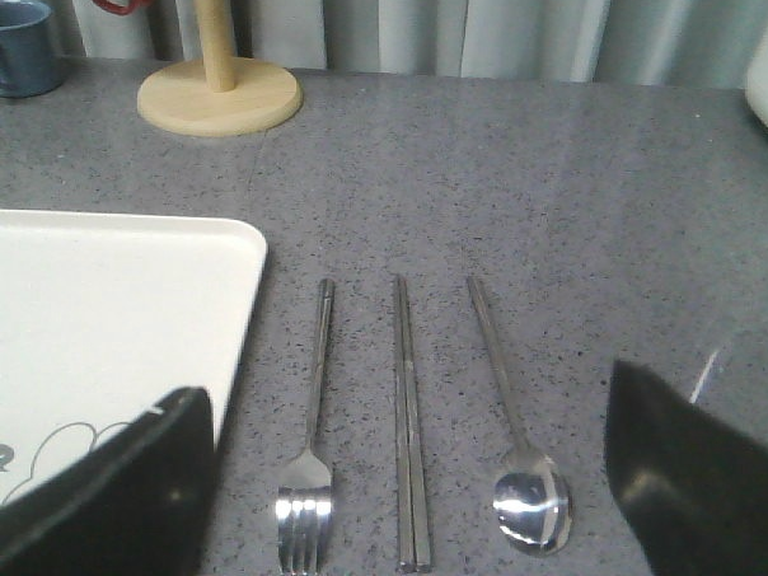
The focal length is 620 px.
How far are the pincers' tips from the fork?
about 192mm
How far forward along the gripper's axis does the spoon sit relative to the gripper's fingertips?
about 141mm
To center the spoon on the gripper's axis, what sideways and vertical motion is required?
57mm right, then 143mm down
